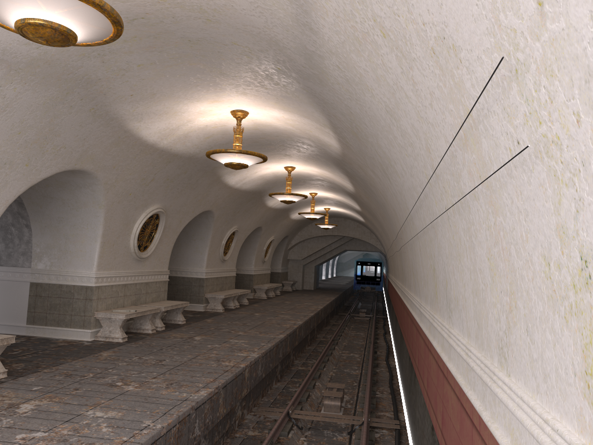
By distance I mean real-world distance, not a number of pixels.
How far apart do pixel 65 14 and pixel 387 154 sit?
3132 millimetres

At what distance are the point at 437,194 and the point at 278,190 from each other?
13.3m

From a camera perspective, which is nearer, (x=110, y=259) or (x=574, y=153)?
(x=574, y=153)

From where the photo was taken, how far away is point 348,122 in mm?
6062

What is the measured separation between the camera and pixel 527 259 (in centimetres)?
159

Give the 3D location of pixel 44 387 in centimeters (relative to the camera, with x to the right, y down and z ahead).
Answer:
(-293, 192, 598)

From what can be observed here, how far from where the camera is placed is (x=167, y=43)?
5812 mm

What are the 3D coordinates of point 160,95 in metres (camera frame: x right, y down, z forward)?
(-1.94, -1.81, 7.31)

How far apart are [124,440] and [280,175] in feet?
33.9

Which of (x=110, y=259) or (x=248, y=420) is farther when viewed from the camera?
(x=110, y=259)

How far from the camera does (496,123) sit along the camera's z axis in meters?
1.64

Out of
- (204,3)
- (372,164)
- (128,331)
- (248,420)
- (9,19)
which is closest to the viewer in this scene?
(9,19)

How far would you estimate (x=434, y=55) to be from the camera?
2089 millimetres

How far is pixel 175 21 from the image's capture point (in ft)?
17.3

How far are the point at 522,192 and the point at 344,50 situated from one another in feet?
8.38

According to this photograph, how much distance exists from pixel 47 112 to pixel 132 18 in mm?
1974

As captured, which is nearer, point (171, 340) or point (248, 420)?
point (248, 420)

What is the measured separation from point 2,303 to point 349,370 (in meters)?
8.17

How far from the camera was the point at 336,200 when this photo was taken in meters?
19.1

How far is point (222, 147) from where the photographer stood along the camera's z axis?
10453mm

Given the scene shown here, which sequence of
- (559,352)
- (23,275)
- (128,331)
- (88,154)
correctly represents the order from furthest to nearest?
1. (128,331)
2. (23,275)
3. (88,154)
4. (559,352)

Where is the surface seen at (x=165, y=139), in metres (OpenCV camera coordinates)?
(-2.28, -1.43, 8.93)

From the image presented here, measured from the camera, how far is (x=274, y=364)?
33.1ft
